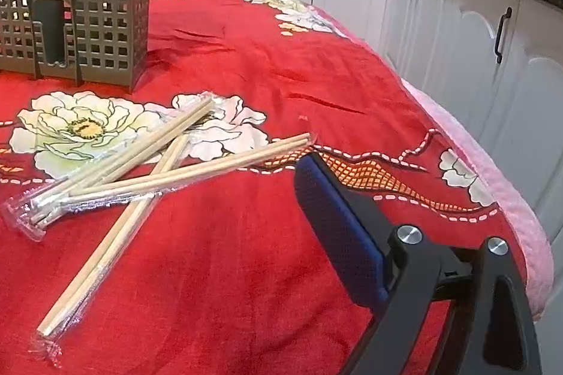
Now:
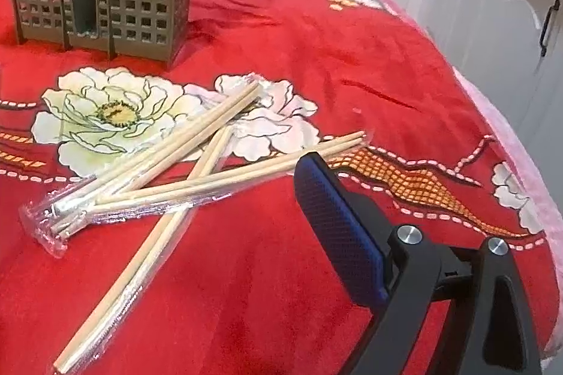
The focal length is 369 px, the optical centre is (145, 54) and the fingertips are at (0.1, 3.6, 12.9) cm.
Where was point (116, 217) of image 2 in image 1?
[87, 206]
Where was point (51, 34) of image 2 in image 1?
[23, 65]
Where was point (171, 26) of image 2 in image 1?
[131, 53]
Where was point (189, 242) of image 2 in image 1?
[153, 225]
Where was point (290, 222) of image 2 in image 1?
[243, 207]
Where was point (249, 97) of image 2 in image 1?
[202, 110]
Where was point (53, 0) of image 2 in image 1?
[25, 33]
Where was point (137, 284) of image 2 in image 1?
[108, 260]
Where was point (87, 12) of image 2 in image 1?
[56, 44]
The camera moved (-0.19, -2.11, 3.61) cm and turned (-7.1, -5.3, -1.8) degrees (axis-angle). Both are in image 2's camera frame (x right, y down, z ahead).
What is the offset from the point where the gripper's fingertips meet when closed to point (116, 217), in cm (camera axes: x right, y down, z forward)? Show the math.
Match in image 1: (87, 206)
Lens distortion: large, but it mostly cancels out here
Without the rotation = (87, 206) rotated by (7.1, 5.3, 1.8) degrees = (119, 152)
Parallax in y = 152 − 217 = -65 px
Pixels from centre = 152 − 54 = 98 px
Depth = (focal length × move down − pixels from centre × move ahead) / parallax = (369 × (-2.11) − 98 × 3.61) / (-65) = (-778.59 − 353.78) / (-65) = -1132.37 / (-65) = 17.4 cm
Right of the camera ≈ -1.5 cm
Down from the camera ≈ 8.3 cm
From the fingertips = (right, down, depth) − fingertips = (-1.5, 8.3, 17.4) − (0.1, 3.6, 12.9) = (-1.6, 4.7, 4.5) cm
Between the fingers? no
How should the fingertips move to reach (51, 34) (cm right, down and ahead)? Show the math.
Match in image 1: (23, 65)
Lens distortion: too large to triangulate
Depth by eye ≈ 36.8 cm
Right of the camera ≈ -9.6 cm
Down from the camera ≈ -2.0 cm
From the fingertips = (right, down, depth) − fingertips = (-9.6, -2.0, 36.8) − (0.1, 3.6, 12.9) = (-9.7, -5.6, 23.9) cm
Between the fingers? no
